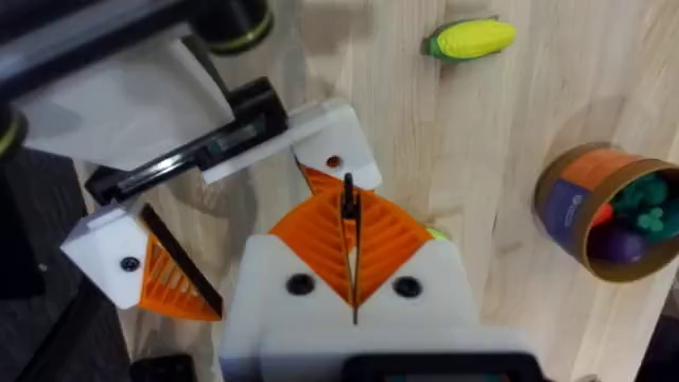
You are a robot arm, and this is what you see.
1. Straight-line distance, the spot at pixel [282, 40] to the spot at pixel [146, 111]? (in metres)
0.247 m
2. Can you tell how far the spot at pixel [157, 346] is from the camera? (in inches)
18.1 in
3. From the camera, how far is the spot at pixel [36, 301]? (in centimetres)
140.1 cm
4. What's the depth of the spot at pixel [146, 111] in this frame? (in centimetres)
13.5 cm
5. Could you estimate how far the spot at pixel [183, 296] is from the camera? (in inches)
9.6 in
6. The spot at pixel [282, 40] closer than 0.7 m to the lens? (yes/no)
yes
